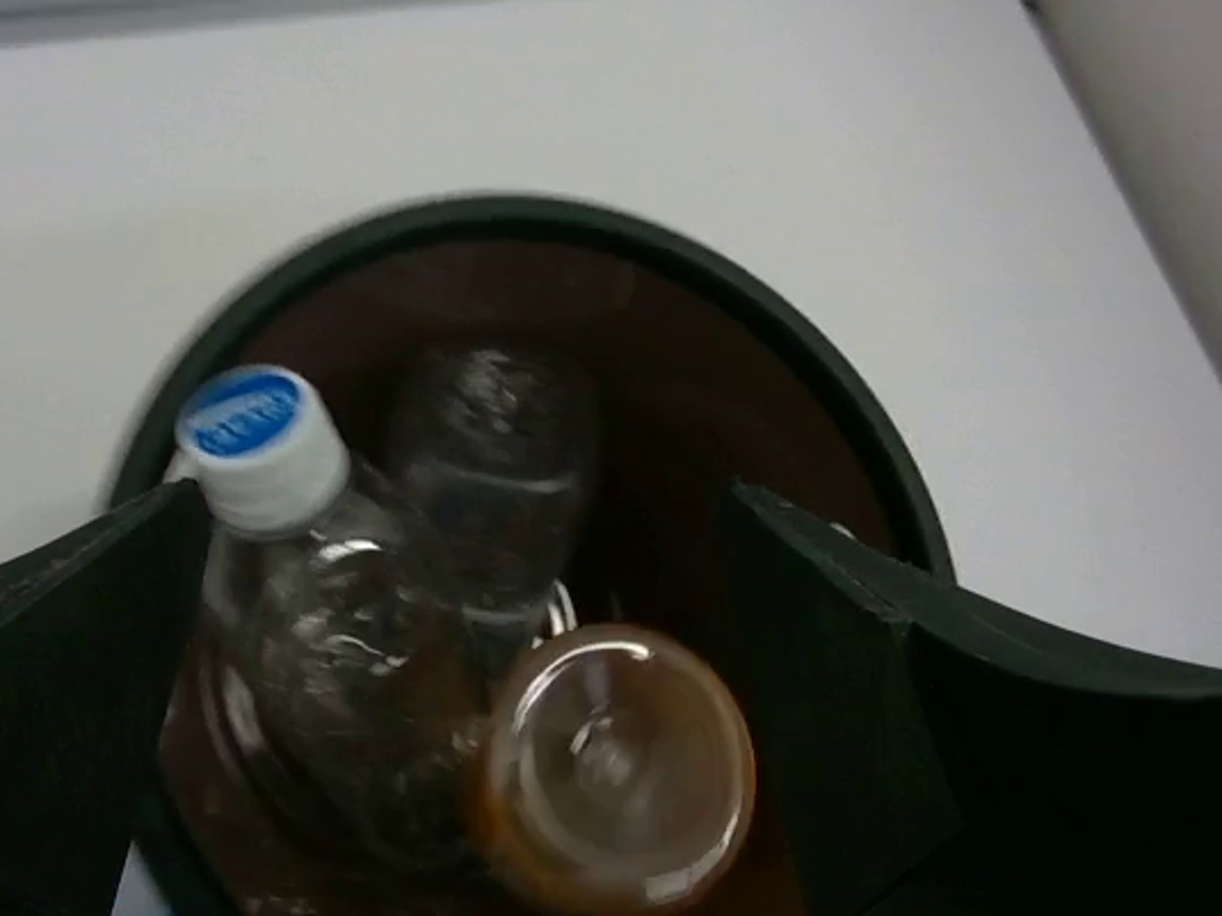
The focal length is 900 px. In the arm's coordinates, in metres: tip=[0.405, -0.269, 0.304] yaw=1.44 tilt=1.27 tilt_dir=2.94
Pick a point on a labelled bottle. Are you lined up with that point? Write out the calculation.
Labelled bottle: pixel (350, 690)
Spot straight below the gripper: (406, 582)
Error right in the picture ≈ -0.011 m
Error up in the picture ≈ -0.024 m
Picture right, in the arm's axes = (cos(yaw), sin(yaw)) = (cos(1.44), sin(1.44)) = (0.130, 0.991)
Picture up, in the arm's axes = (-sin(yaw), cos(yaw)) = (-0.991, 0.130)
Move = error right × picture right + error up × picture up = -0.011 × (0.130, 0.991) + (-0.024) × (-0.991, 0.130) = (0.022, -0.014) m
Target = tip + move = (0.405, -0.269) + (0.022, -0.014) = (0.427, -0.283) m
Distance to move = √(0.022² + (-0.014)²) = 0.026 m
Lined up (within 0.02 m)? 0.026 ≥ 0.02, so no
